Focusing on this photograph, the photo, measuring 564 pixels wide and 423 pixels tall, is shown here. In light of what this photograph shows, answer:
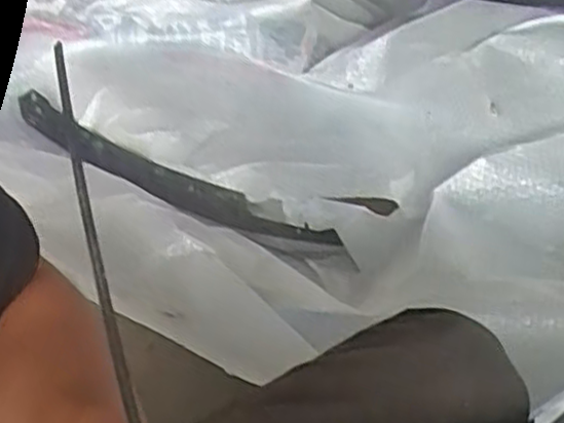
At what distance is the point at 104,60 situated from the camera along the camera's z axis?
1.220m

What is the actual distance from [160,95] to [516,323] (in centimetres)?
64.5

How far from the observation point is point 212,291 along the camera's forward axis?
37.46 inches

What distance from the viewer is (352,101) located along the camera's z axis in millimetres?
1223

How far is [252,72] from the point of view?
4.398 feet

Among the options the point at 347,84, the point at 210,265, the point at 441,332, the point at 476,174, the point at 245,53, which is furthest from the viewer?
the point at 245,53

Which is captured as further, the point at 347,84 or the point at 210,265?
the point at 347,84

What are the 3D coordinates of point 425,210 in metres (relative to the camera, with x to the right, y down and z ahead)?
(0.213, -0.001, 1.116)

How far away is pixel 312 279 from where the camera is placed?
39.21 inches

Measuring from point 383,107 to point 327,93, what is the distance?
0.332 feet

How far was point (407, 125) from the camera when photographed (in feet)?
3.919

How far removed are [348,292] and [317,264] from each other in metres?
0.057

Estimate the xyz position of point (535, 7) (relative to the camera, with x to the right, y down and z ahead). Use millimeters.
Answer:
(353, -284, 1043)

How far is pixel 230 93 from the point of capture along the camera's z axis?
4.229 feet

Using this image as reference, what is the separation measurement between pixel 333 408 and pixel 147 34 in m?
0.968

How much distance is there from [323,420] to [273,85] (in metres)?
0.926

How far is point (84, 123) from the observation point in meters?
1.209

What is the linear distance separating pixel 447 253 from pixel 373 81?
1.052ft

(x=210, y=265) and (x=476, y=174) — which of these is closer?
(x=210, y=265)

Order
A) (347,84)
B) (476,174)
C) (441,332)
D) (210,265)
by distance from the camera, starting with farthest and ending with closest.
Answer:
(347,84) > (476,174) > (210,265) > (441,332)

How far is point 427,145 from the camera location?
3.880ft

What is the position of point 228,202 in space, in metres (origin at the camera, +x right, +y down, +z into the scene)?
(-0.077, -0.013, 1.100)

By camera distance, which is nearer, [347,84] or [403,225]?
[403,225]
